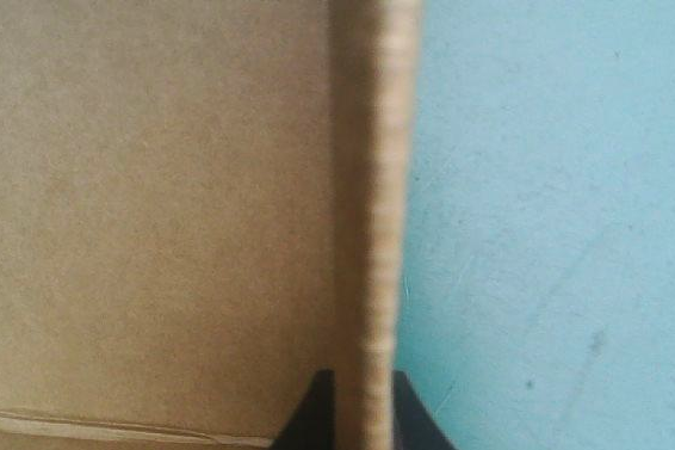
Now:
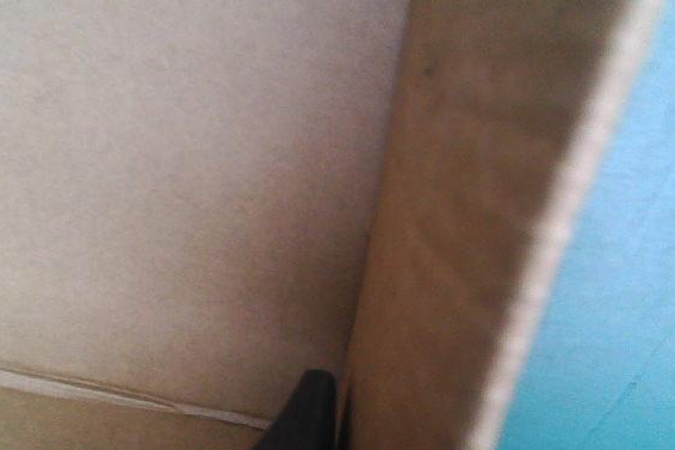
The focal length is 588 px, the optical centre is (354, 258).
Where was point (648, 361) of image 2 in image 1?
[455, 372]
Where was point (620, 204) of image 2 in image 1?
[434, 285]
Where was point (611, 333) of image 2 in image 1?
[434, 354]
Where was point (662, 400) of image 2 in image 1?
[465, 397]
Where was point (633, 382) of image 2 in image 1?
[448, 384]
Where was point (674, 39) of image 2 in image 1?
[453, 211]
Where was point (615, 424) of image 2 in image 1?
[441, 411]
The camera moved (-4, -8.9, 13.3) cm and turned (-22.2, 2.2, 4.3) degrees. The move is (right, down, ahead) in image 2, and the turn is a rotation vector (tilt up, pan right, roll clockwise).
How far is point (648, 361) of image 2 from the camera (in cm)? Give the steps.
In image 1: (455, 372)
Lens distortion: small
Without the rotation = (455, 372) rotated by (22.2, -2.2, -4.3) degrees = (432, 134)
Parallax in y = 134 - 361 = -227 px
Pixels from centre = 134 - 258 = -124 px
Depth = (focal length · move down - pixels from centre · move ahead) / parallax = (588 · (-8.9) - (-124) · 13.3) / (-227) = (-5233.2 - (-1649.2)) / (-227) = -3584 / (-227) = 15.8 cm
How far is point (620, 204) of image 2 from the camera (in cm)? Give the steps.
In image 1: (434, 285)
Lens distortion: small
Without the rotation = (434, 285) rotated by (22.2, -2.2, -4.3) degrees = (408, 44)
Parallax in x = 408 - 620 = -212 px
Pixels from centre = 408 - 354 = 54 px
Depth = (focal length · move right - pixels from centre · move ahead) / parallax = (588 · (-4) - 54 · 13.3) / (-212) = (-2352 - 718.2) / (-212) = -3070.2 / (-212) = 14.5 cm
